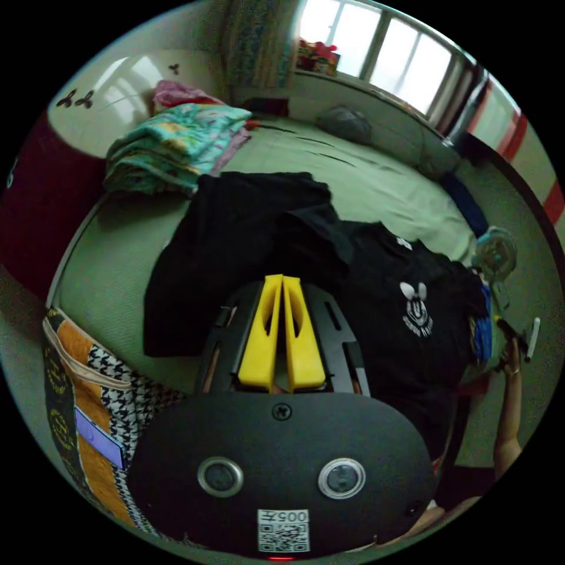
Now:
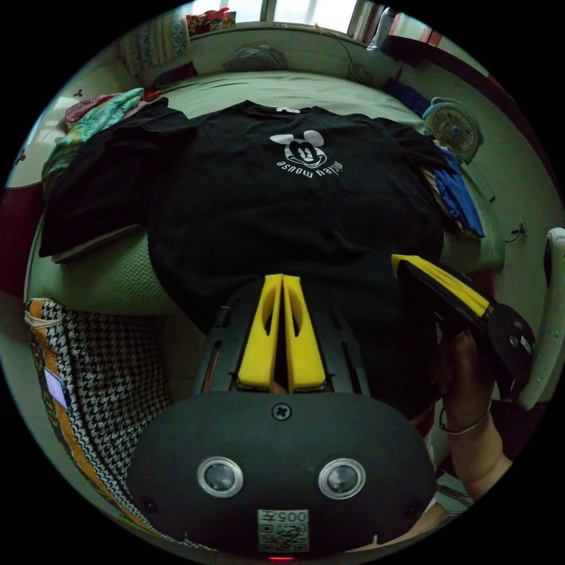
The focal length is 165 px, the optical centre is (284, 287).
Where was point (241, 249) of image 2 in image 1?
[381, 390]
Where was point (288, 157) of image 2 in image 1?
[408, 311]
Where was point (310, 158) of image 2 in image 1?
[418, 313]
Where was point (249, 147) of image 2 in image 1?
[389, 295]
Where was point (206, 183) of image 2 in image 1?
[364, 329]
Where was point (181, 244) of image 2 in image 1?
hidden
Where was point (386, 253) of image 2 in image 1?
[437, 387]
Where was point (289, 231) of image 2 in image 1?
[404, 379]
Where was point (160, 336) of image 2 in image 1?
hidden
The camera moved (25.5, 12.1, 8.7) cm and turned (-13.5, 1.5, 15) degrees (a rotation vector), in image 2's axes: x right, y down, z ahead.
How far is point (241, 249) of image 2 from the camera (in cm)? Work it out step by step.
Same point in image 1: (381, 390)
Lens distortion: too large to triangulate
Depth by eye ≈ 18.6 cm
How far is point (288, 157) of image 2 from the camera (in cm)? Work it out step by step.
Same point in image 1: (408, 311)
Lens distortion: too large to triangulate
Depth by eye ≈ 21.9 cm
